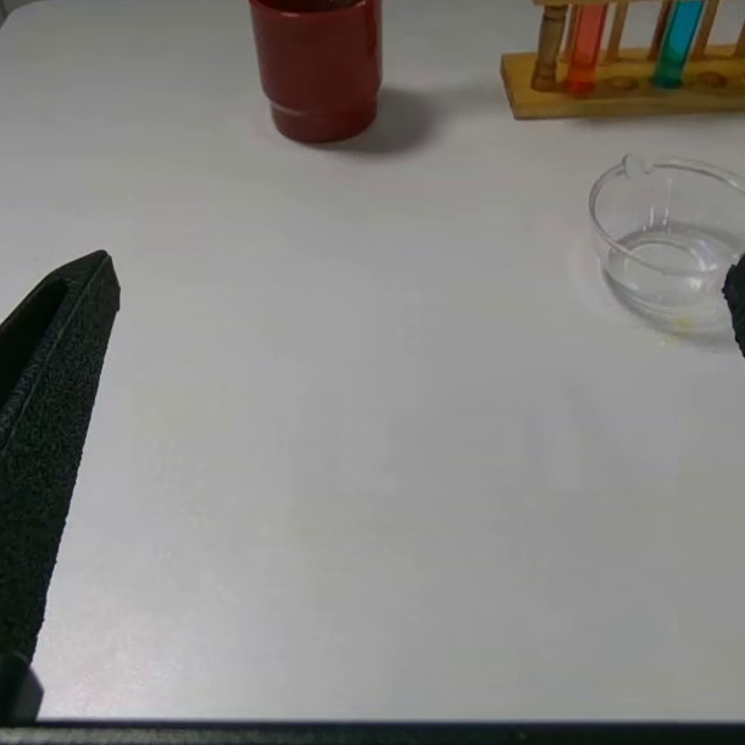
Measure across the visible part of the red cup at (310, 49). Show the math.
Actual size ≈ 7.3 cm
Opposite edges: (257, 49), (381, 49)
Size in the image = 381 − 257 = 124 px
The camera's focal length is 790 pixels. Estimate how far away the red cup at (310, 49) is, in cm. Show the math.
Depth = focal length × actual size / size in the image = 790 × 7.3 / 124 = 46.5 cm
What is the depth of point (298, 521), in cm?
32.1
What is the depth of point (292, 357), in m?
0.380
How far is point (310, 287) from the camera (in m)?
0.412
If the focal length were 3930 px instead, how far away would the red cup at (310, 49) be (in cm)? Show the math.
Depth = focal length × actual size / size in the image = 3930 × 7.3 / 124 = 231.4 cm
